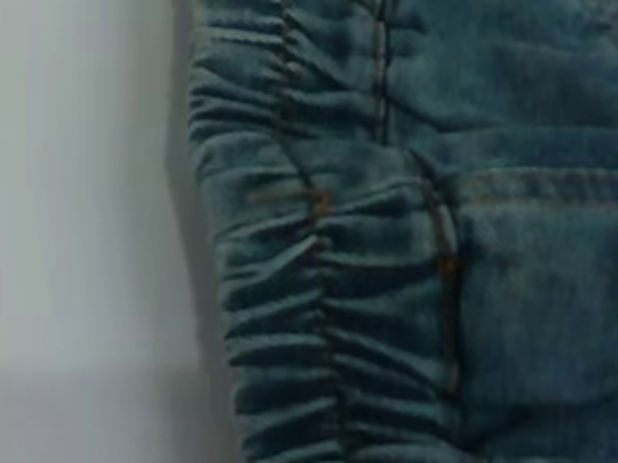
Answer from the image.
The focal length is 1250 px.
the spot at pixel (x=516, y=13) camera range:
280 mm
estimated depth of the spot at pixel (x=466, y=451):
227 mm
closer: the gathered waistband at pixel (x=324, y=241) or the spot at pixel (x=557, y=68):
the gathered waistband at pixel (x=324, y=241)
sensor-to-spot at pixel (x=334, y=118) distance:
254 mm
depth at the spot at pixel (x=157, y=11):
273 mm
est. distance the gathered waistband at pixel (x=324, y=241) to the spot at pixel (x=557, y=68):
72 mm
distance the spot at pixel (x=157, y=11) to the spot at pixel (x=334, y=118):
50 mm
